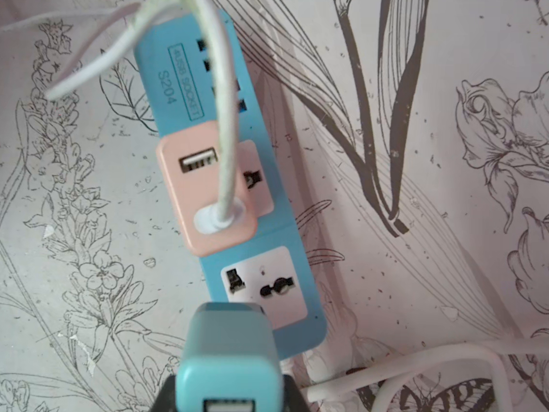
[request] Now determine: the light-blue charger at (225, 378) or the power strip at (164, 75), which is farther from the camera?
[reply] power strip
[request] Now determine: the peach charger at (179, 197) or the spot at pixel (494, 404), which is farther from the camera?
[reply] spot at pixel (494, 404)
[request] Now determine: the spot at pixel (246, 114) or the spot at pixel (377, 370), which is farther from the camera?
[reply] spot at pixel (377, 370)
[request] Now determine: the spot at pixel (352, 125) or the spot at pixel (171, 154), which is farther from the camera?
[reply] spot at pixel (352, 125)
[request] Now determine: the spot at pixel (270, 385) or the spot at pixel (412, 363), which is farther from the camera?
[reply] spot at pixel (412, 363)
